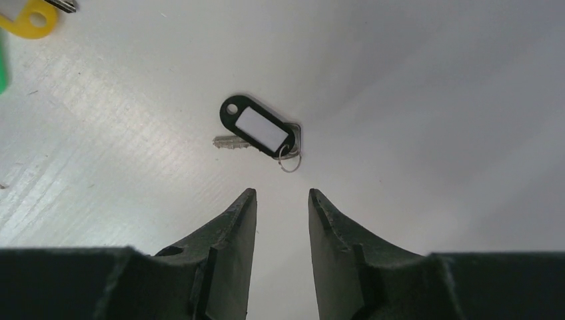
(1) Tell me how much farther the gripper must advance to line up with the yellow tag at pixel (26, 16). I need it in centimeters. No need to be exact. Digits only.
Solution: 5
(2) Along the line the hand is pointing, how far ahead of the fingertips does the black tag at pixel (258, 131) lie, in centimeters? No need to be exact. Digits only.
Solution: 4
(3) From the jaws, how far left or right is the yellow tag at pixel (26, 16), in centimeters? No need to be exact. Digits only. Use signs: + is right.
Solution: -11
(4) Tell me which way, left or right, the TCP should go for the black tag at pixel (258, 131).
Solution: left
